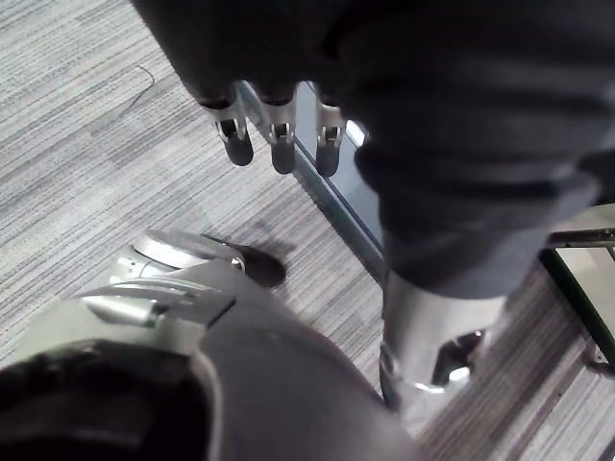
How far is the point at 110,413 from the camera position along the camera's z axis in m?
0.089

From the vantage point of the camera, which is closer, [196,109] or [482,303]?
[482,303]

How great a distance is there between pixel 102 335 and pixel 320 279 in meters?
0.488

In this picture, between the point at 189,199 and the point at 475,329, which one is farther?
the point at 189,199

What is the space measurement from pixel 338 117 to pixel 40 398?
0.500ft

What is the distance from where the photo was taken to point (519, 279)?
7.5 centimetres

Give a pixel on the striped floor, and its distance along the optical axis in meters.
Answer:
(86, 124), 0.526 meters

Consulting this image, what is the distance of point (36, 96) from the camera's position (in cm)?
51.0

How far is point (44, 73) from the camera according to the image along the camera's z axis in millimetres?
517

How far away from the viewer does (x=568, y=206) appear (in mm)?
59

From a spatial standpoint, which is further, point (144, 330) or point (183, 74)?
point (144, 330)

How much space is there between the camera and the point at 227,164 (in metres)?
0.575

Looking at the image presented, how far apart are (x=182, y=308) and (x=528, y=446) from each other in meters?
0.843

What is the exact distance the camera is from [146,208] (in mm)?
536

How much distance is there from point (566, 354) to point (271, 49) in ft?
2.978

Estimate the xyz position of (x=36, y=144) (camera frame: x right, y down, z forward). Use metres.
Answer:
(-0.487, -0.165, 0.503)

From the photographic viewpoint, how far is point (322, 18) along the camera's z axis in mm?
57

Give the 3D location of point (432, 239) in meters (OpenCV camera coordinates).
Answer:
(0.028, 0.000, 0.070)
